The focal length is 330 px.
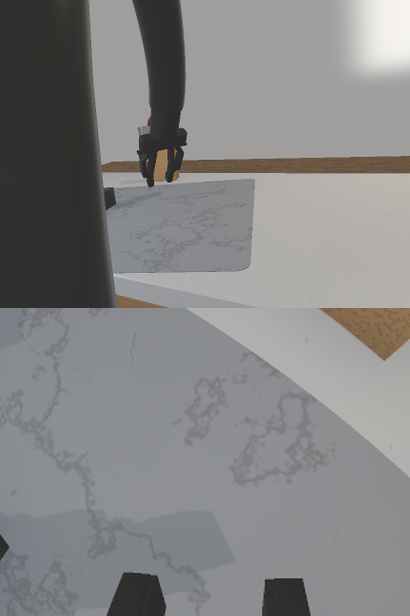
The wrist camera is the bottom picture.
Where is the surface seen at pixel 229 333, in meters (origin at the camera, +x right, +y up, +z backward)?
(0.010, 0.057, -0.140)

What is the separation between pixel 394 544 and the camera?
0.123 meters

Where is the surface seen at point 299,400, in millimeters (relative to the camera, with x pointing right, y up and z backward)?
(39, 27, -133)

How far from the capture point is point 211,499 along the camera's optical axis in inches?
5.23

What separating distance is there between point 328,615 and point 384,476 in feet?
0.214

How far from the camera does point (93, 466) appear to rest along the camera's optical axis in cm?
13.9

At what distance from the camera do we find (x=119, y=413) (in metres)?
0.140

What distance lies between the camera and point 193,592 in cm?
13.0

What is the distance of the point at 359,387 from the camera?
132mm

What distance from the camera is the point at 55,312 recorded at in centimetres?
15.0

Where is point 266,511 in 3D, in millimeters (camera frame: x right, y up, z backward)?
(25, -20, -130)

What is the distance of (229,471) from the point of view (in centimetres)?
13.3

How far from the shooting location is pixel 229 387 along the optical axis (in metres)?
0.136
